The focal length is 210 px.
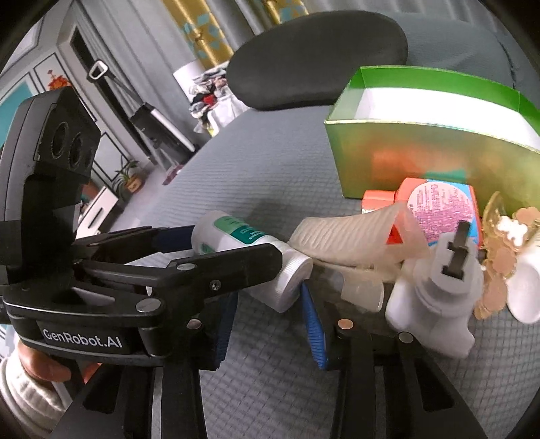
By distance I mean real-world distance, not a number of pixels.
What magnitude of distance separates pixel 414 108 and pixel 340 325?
0.990 ft

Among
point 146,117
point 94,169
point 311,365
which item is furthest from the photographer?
point 94,169

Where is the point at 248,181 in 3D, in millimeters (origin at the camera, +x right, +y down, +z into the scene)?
(-23, -58, 240)

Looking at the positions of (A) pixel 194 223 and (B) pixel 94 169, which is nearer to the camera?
(A) pixel 194 223

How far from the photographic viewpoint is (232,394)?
0.100 m

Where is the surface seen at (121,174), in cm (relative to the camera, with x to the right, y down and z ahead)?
(-149.0, -57.5, 167.1)

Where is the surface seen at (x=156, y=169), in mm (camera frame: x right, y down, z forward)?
(-1220, -666, 1969)

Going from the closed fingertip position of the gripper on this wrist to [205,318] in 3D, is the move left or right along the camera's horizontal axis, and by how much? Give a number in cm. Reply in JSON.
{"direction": "left", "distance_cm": 2.6}

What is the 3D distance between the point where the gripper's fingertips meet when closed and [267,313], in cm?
1.8

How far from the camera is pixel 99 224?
1416mm

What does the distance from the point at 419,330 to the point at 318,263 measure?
0.211ft

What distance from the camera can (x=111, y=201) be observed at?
1.510 metres

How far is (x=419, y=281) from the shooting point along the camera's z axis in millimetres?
65

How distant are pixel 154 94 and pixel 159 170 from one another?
0.916 metres

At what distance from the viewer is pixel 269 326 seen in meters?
0.124

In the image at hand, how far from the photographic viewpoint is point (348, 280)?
105 millimetres

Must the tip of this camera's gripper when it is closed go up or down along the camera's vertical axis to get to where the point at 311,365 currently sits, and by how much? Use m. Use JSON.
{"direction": "down", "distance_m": 0.039}

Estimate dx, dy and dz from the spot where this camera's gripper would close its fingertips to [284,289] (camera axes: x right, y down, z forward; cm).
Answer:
(0.7, -0.8, -3.0)

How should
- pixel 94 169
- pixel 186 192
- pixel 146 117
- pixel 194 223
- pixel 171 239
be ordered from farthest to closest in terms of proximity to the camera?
pixel 94 169
pixel 146 117
pixel 186 192
pixel 194 223
pixel 171 239

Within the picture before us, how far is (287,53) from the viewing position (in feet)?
0.958

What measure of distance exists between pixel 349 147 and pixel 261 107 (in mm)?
331

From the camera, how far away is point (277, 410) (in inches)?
3.36

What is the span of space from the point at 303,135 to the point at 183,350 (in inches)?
11.04

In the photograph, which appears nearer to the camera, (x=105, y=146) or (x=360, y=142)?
(x=360, y=142)

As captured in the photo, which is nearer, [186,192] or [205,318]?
[205,318]

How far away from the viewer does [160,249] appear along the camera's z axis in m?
0.138
